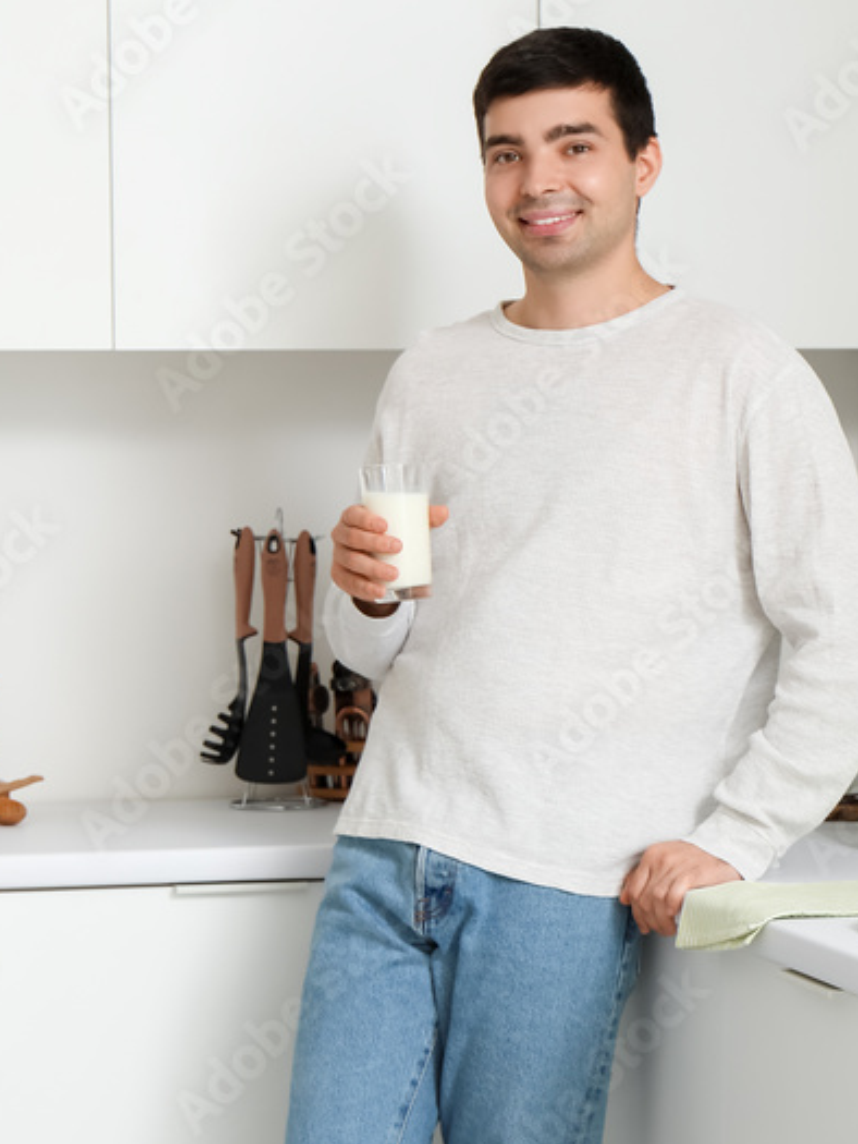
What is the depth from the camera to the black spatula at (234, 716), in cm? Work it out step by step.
Edge pixels: (252, 529), (216, 765)
Real size across the view ~ 30.3 cm
Apparent size = sqrt((252 - 216)**2 + (765 - 529)**2) = 239 px
Focal length ~ 2250 px
Distance = focal length * real size / apparent size = 2250 * 30.3 / 239 = 285.3 cm
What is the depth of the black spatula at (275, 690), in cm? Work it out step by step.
Edge pixels: (270, 530), (270, 804)
Real size across the view ~ 33.6 cm
Apparent size = 804 - 530 = 274 px
Distance = focal length * real size / apparent size = 2250 * 33.6 / 274 = 275.9 cm
